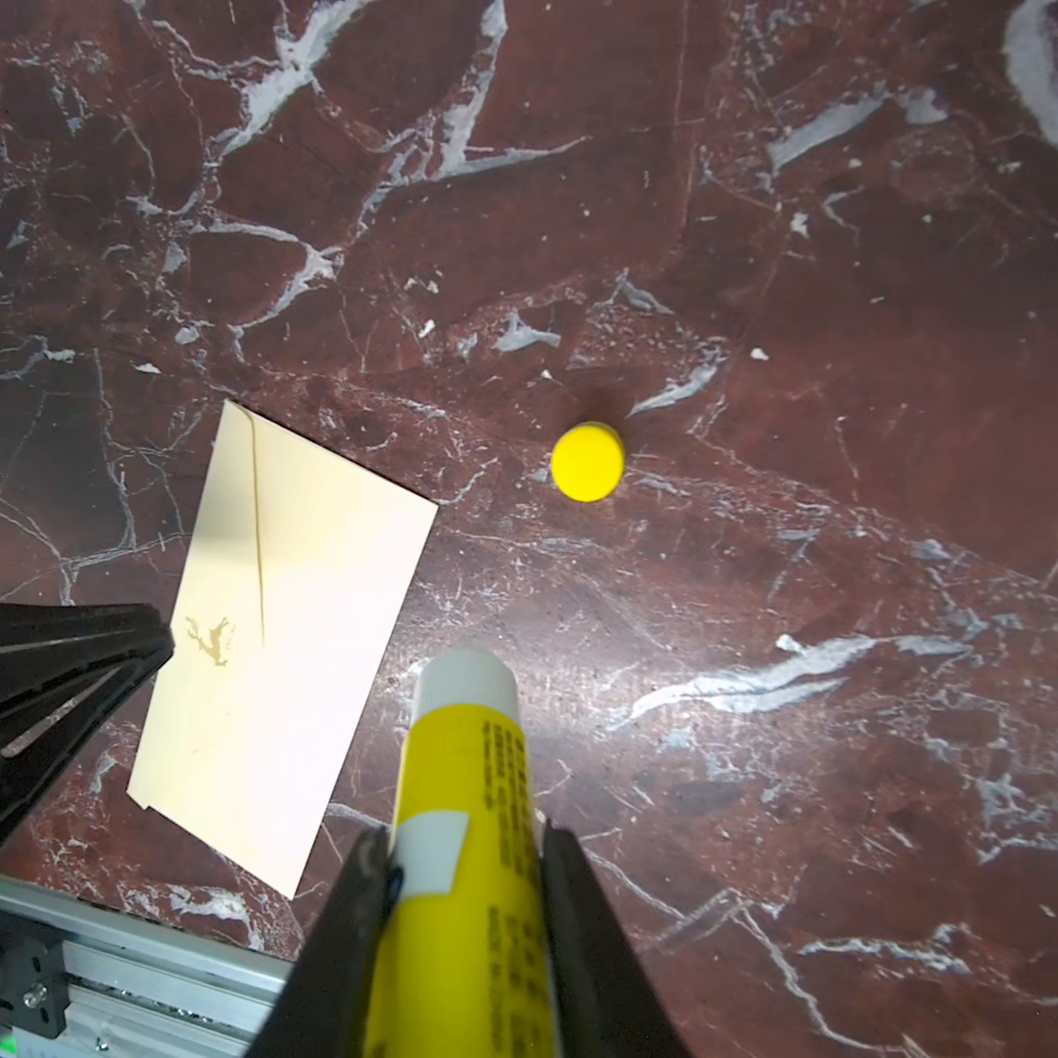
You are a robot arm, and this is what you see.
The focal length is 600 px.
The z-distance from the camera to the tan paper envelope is 0.269 m.
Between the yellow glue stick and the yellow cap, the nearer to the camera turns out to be the yellow glue stick.
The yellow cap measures 0.024 m across.
